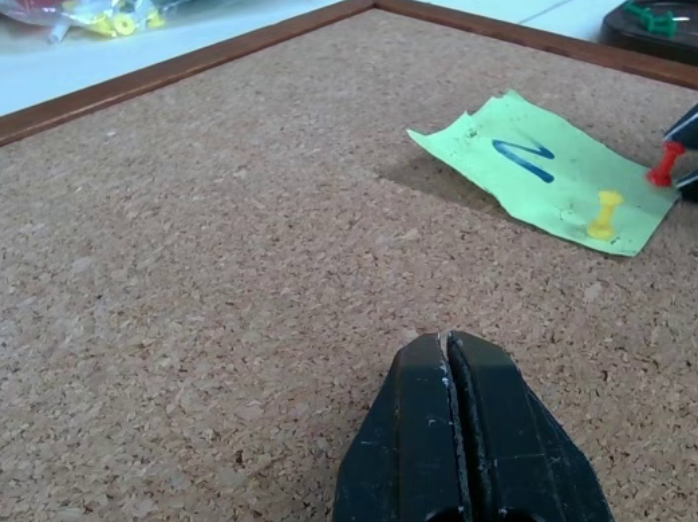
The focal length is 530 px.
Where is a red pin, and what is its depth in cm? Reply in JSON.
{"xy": [659, 176], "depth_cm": 16.5}
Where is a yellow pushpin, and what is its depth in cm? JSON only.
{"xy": [600, 229], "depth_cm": 14.6}
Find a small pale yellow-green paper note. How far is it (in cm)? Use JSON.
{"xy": [547, 171], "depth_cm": 16.6}
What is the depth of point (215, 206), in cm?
15.1
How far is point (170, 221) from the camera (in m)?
0.146
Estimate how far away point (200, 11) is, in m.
0.302
